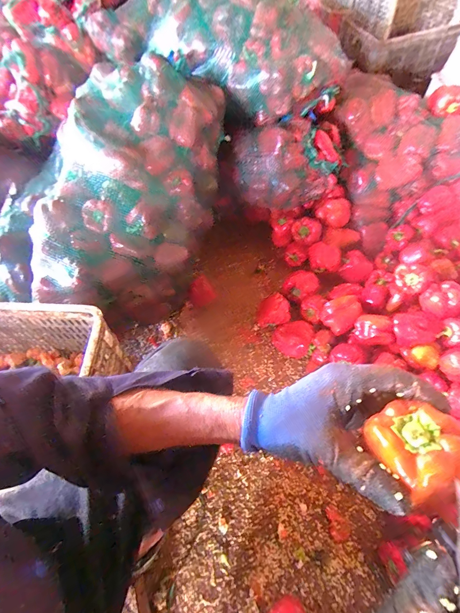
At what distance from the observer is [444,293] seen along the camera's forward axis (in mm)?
754

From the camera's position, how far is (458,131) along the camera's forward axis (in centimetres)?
97.0

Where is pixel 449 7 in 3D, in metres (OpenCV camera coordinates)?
(0.990, -1.346, 1.359)

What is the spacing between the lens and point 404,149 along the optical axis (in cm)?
100.4

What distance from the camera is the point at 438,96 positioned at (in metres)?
1.020

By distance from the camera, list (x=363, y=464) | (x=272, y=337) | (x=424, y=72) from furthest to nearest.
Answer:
(x=424, y=72)
(x=272, y=337)
(x=363, y=464)

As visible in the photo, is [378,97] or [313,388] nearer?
[313,388]

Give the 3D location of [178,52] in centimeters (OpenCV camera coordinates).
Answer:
(-15.6, -77.3, 91.8)

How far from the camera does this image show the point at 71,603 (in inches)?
13.56

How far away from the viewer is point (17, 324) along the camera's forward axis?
28.59 inches

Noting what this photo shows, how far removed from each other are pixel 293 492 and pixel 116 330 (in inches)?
25.46

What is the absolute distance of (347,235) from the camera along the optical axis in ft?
3.481

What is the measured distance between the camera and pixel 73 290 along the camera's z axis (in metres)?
0.696

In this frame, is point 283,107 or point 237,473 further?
point 283,107

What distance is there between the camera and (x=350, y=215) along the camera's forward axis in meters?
1.022

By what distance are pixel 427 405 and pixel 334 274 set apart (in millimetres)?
863

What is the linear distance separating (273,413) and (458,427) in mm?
139

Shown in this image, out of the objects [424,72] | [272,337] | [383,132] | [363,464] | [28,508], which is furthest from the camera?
[424,72]

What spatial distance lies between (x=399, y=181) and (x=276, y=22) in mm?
608

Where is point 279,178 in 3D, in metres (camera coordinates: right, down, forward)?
(0.165, -0.426, 1.004)

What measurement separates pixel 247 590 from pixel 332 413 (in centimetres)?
62.7

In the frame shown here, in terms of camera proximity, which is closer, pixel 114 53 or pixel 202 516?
pixel 202 516

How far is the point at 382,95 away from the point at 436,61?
71.3cm
